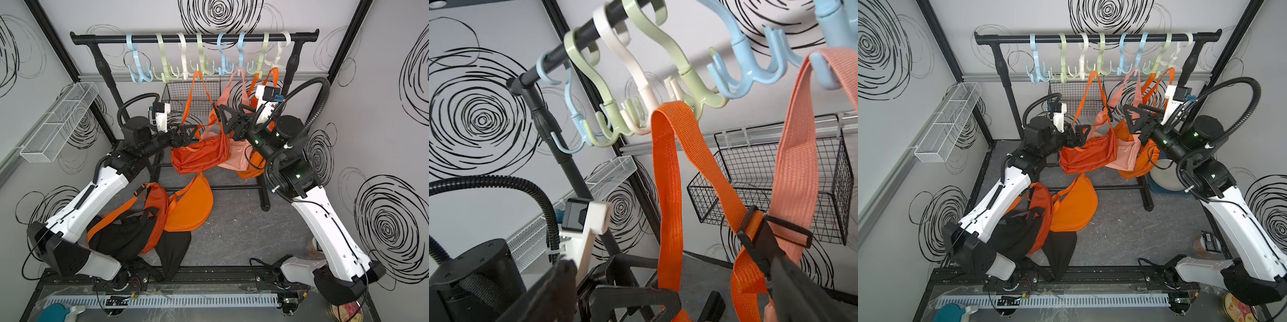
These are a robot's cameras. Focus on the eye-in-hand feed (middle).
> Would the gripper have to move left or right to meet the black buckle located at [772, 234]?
Right.
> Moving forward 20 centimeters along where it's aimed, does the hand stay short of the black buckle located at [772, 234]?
Nope.
